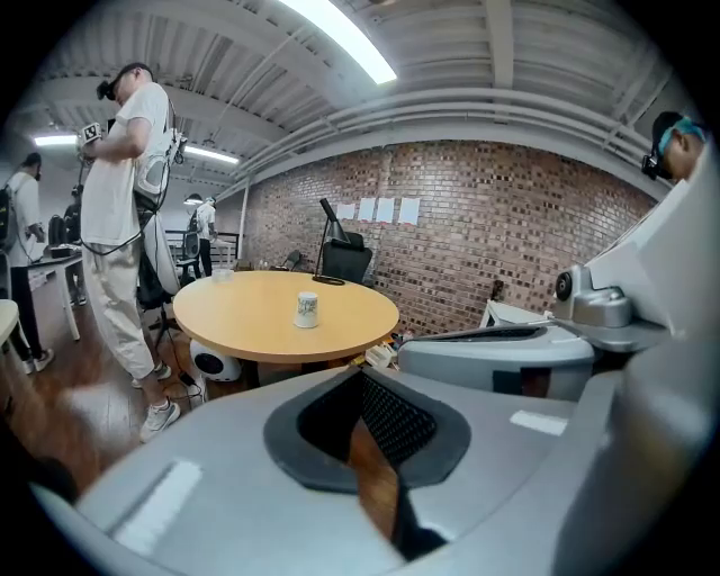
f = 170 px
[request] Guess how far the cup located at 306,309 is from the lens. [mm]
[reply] 470
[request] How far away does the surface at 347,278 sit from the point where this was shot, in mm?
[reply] 1731
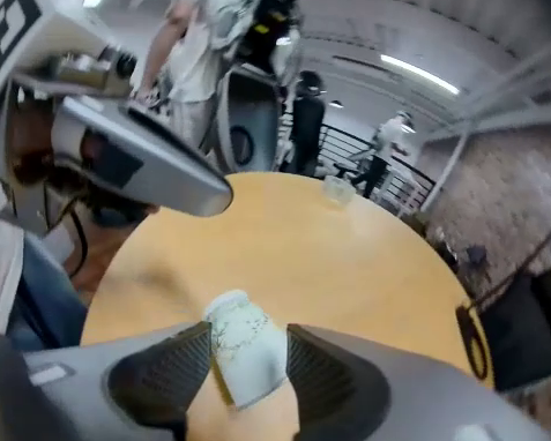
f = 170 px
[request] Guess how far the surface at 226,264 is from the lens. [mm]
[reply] 243
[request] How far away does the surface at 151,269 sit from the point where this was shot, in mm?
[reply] 191
